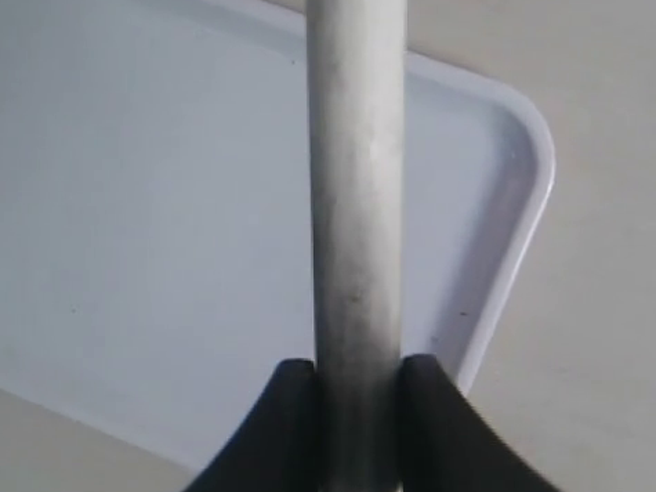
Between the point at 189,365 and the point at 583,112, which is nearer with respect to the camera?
the point at 583,112

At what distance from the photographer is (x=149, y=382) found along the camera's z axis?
30.3cm

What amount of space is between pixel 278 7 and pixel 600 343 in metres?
0.173

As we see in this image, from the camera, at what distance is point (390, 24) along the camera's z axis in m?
0.089

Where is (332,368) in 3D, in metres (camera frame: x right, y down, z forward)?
(0.001, 0.019, 0.105)

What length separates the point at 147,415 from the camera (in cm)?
30.7

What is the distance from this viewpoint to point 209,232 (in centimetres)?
27.9

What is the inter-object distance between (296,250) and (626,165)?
0.415 feet

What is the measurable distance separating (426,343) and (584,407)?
6.5cm

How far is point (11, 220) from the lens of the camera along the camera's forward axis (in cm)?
29.8

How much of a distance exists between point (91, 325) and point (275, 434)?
23.2 cm

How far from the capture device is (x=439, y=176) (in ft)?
0.826

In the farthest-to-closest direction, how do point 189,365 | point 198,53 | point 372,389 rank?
point 189,365, point 198,53, point 372,389

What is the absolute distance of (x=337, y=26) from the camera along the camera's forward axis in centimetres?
8.8

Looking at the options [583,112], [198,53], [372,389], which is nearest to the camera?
[372,389]

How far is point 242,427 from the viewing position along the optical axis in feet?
0.308

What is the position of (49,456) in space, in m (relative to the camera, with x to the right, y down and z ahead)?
(-0.130, 0.098, 0.327)

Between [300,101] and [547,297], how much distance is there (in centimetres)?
11.9

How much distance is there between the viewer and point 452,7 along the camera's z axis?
23.8 cm

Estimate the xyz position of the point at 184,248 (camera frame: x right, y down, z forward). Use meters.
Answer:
(-0.059, 0.001, 0.283)

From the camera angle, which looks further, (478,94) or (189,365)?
(189,365)

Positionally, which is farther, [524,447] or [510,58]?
[524,447]

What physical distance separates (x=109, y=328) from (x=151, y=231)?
0.162 ft
